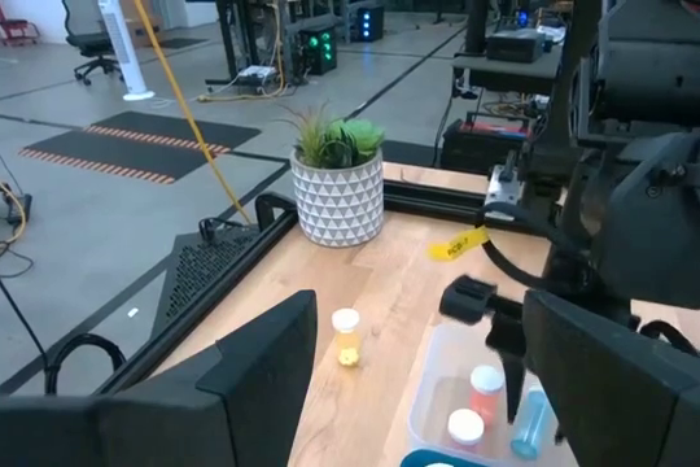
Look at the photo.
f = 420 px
<question>Reading the photo right to left like a line of Arabic text, do you come to the white cap located at (466, 426) before or after the photo's centre?</question>
<answer>Before</answer>
<question>When swapping the white cap located at (466, 426) and the potted plant, which object travels toward the right of the frame: the white cap located at (466, 426) or the potted plant?</question>
<answer>The potted plant</answer>
<question>A rope from the camera is just long enough to reach the potted plant. Would it reach the white cap located at (466, 426) too?</question>
<answer>Yes</answer>
<question>Would placing the potted plant require less free space than placing the white cap located at (466, 426)?</question>
<answer>No</answer>
<question>If a camera's view just spans the potted plant, would the white cap located at (466, 426) at that same distance fit inside it too?</question>
<answer>Yes</answer>
